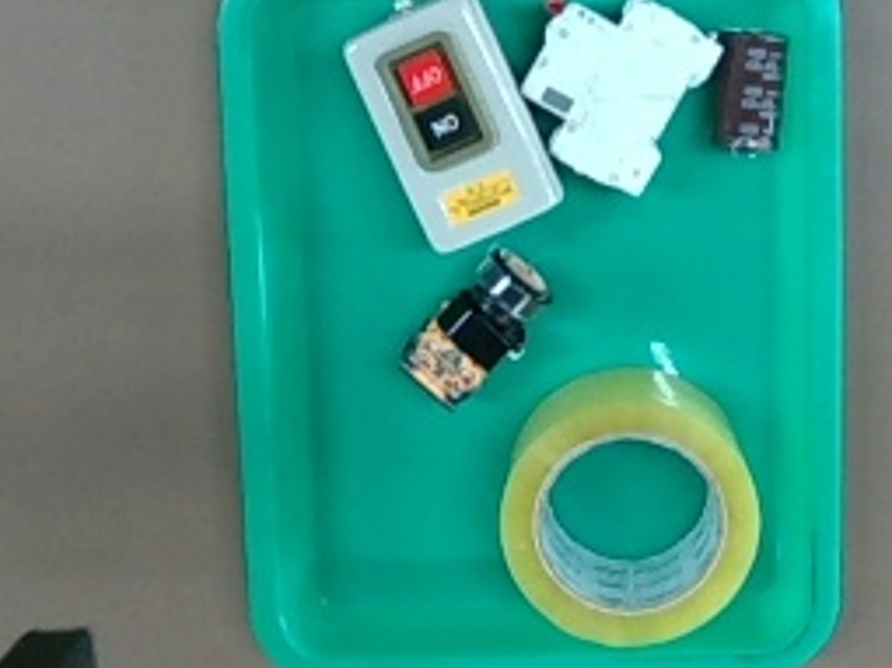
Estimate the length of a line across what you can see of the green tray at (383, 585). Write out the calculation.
Real size ~ 26.6 cm
Edges: (236, 315), (841, 304)
Size in pixels = sqrt((841 - 236)**2 + (315 - 304)**2) = 605 px
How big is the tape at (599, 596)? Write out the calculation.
Real size ~ 11.8 cm
Edges: (629, 368), (629, 645)
Size in pixels = 645 - 368 = 277 px
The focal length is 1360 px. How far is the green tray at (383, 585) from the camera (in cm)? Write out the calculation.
Depth = focal length * real size / size in pixels = 1360 * 26.6 / 605 = 59.8 cm
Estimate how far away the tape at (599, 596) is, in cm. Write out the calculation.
Depth = focal length * real size / size in pixels = 1360 * 11.8 / 277 = 57.9 cm
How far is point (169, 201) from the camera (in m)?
0.610
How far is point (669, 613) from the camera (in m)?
0.585
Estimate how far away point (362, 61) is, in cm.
55.4
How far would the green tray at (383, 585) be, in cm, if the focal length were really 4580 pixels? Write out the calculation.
Depth = focal length * real size / size in pixels = 4580 * 26.6 / 605 = 201.4 cm
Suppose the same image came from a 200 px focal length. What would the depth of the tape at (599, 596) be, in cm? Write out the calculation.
Depth = focal length * real size / size in pixels = 200 * 11.8 / 277 = 8.5 cm
